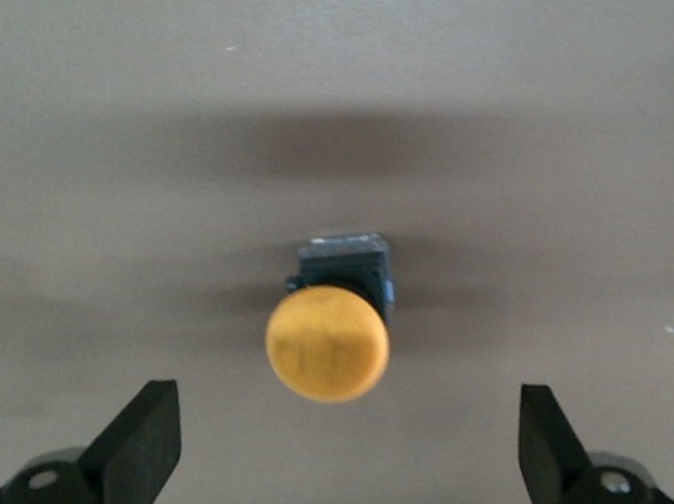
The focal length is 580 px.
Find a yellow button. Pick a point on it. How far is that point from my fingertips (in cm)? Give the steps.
Where the fingertips would meet: pixel (355, 400), depth ≈ 16.4 cm
Yellow button: pixel (327, 340), depth ≈ 18.2 cm
Ahead = object depth - fingertip depth = 18.2 - 16.4 = 1.8 cm
Right of the fingertips ≈ -1.0 cm
Down from the fingertips ≈ -1.2 cm
Total distance = √(ahead² + right² + down²) = √(1.8² + (-1.0)² + (-1.2)²) = 2.4 cm
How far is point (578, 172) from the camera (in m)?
0.258
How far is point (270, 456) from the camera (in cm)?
27.9
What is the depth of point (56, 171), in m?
0.245
